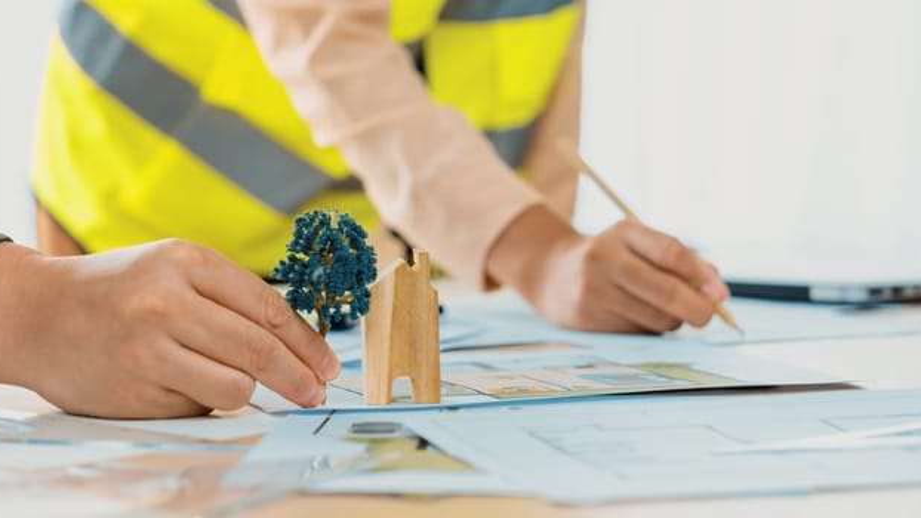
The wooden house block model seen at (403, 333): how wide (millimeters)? Somewhere near 35 mm.
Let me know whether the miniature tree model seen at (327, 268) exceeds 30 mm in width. yep
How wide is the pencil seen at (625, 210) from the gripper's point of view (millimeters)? Probably around 7 mm.
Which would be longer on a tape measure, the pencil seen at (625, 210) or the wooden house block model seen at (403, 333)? Probably the pencil.
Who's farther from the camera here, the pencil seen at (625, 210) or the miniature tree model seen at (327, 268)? The more distant is the pencil.
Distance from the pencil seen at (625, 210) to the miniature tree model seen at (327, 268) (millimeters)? My estimate is 423 mm.
